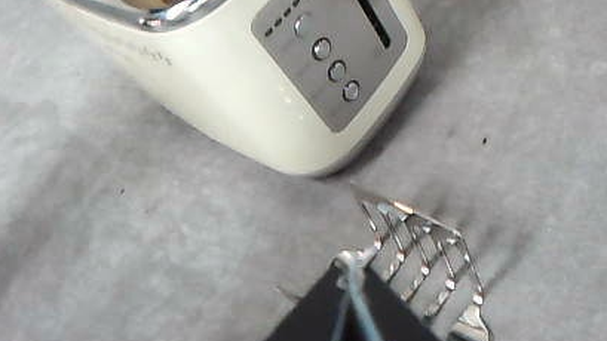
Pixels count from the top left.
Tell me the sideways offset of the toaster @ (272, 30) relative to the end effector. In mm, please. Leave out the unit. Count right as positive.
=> -47
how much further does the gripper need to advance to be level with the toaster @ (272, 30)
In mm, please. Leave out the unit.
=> 238
